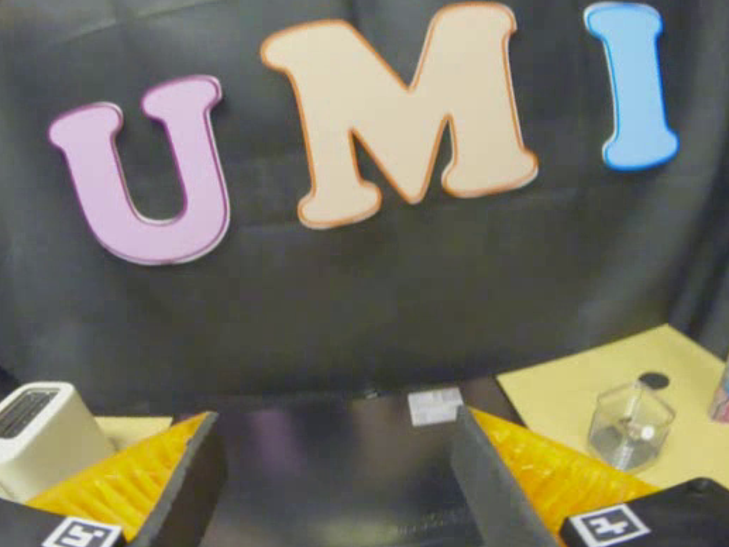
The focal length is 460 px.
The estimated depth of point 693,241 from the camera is seventy centimetres.
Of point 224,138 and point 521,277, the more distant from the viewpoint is point 521,277.
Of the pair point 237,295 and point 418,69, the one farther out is point 237,295.
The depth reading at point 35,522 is six centimetres.
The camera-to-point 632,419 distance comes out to forty-six centimetres.
